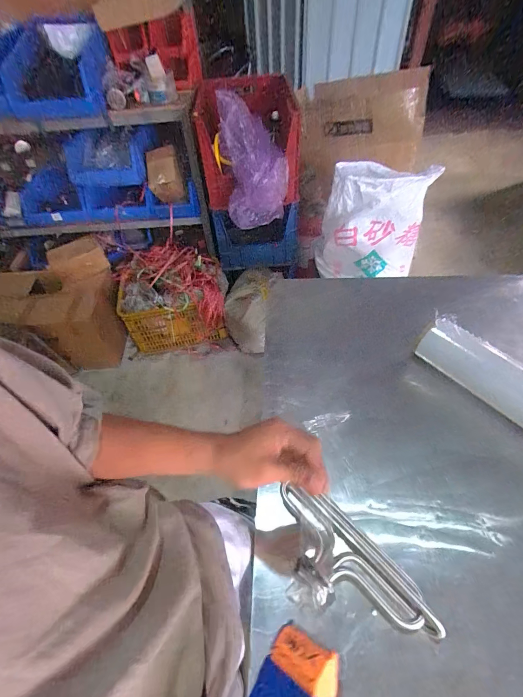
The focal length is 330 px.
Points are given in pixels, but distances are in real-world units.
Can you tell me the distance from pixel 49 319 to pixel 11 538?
1776mm

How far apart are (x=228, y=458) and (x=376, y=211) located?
122.5cm

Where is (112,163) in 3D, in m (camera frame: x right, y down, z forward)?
(-0.707, -0.880, 1.566)

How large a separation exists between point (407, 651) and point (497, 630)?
5.53 inches

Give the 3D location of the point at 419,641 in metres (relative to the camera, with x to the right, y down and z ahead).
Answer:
(0.238, 0.440, 0.495)

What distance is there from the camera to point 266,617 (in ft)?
1.694

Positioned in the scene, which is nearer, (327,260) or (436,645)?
(436,645)

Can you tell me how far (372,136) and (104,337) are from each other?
1.721 m

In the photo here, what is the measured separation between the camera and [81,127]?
142.9 centimetres

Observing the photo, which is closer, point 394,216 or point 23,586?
point 23,586

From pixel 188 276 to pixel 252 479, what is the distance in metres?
1.465

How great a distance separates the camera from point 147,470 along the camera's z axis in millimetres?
400

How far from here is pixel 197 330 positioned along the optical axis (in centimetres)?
183.0

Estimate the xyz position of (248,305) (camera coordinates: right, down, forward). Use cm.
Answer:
(-6.4, -21.6, 165.6)

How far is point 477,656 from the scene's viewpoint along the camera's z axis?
48.1 cm

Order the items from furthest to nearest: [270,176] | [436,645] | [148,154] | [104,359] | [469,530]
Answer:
1. [104,359]
2. [148,154]
3. [270,176]
4. [469,530]
5. [436,645]

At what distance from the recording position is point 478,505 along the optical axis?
1.965 ft

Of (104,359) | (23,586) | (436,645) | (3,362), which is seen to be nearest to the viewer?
(23,586)

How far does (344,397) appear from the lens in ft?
2.445

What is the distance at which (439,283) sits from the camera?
928mm

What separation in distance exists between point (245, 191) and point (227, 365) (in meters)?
0.835

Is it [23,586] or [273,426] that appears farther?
[273,426]

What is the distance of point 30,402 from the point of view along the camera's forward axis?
0.286 m
